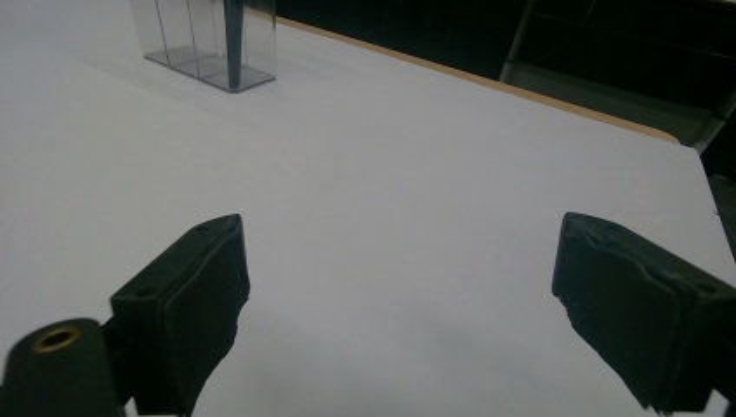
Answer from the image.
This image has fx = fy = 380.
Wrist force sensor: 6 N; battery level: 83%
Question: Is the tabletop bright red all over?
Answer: No, the tabletop is white or pale grey.

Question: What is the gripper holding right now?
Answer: The gripper isn't holding anything; its jaws are open and empty.

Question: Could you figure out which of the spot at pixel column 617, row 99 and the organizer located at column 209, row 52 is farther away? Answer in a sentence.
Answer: The spot at pixel column 617, row 99 is the farther one.

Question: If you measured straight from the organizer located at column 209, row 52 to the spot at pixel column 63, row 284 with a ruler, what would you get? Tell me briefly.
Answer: roughly 229 millimetres

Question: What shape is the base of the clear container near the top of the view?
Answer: Its base is roughly rectangular.

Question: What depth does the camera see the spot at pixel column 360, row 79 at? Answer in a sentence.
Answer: It's 398 millimetres away.

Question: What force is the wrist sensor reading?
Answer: 6 N

